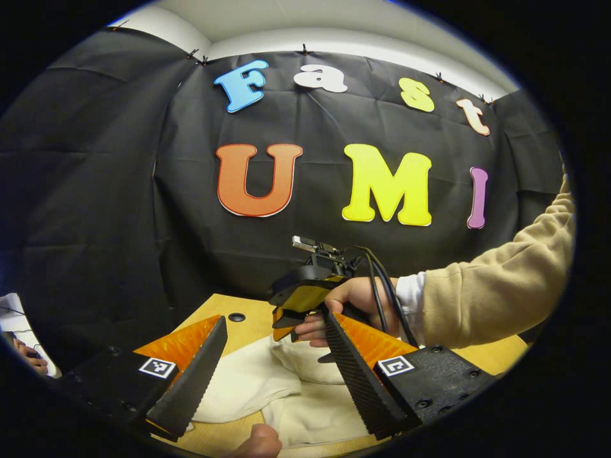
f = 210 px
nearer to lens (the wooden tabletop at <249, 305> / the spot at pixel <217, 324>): The spot at pixel <217, 324>.
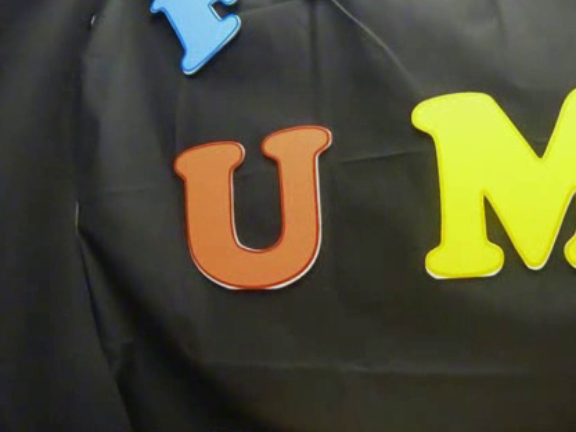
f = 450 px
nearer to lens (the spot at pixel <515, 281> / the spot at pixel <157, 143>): The spot at pixel <515, 281>.
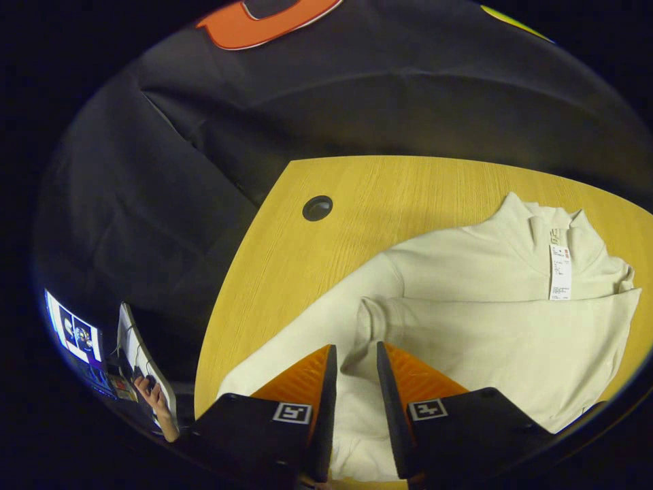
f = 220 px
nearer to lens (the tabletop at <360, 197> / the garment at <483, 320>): The garment.
